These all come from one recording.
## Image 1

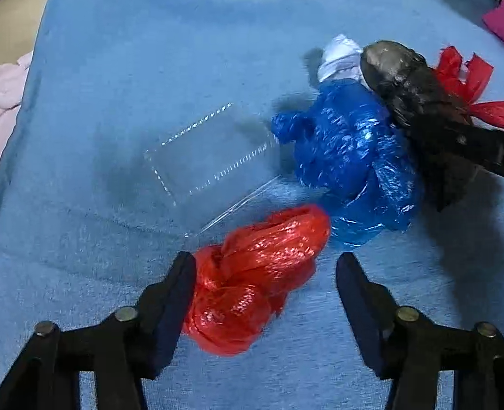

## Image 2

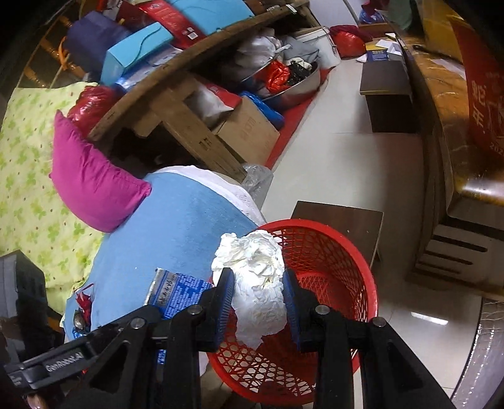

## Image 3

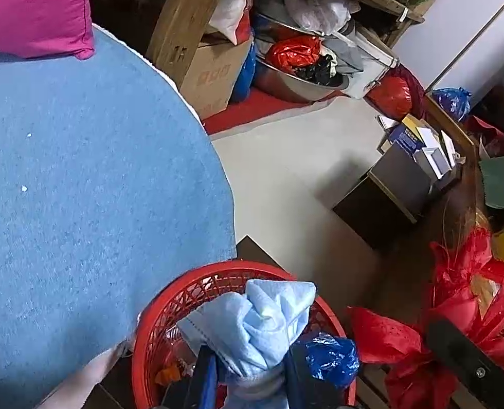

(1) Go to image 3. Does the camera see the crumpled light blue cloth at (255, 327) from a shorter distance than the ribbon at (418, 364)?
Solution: Yes
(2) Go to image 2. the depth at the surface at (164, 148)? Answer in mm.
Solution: 1008 mm
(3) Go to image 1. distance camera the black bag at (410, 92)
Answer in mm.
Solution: 155 mm
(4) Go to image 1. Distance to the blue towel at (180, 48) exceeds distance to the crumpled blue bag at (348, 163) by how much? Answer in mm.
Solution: 109 mm
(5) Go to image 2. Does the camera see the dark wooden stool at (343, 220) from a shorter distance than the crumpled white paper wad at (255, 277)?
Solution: No
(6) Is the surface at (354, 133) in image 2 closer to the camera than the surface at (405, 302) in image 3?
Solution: No
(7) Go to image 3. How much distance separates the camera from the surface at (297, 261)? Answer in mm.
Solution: 833 mm
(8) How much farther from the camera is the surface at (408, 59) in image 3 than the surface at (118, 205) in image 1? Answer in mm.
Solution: 1660 mm
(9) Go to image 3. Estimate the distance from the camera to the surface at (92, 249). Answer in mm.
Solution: 229 mm
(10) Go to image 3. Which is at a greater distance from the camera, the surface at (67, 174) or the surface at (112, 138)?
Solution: The surface at (112, 138)
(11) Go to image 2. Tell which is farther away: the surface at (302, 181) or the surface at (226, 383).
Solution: The surface at (302, 181)
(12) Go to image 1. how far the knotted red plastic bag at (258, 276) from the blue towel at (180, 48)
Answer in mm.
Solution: 246 mm
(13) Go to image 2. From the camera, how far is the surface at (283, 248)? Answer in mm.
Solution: 300 mm
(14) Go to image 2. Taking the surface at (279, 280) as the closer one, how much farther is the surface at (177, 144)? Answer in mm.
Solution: 494 mm
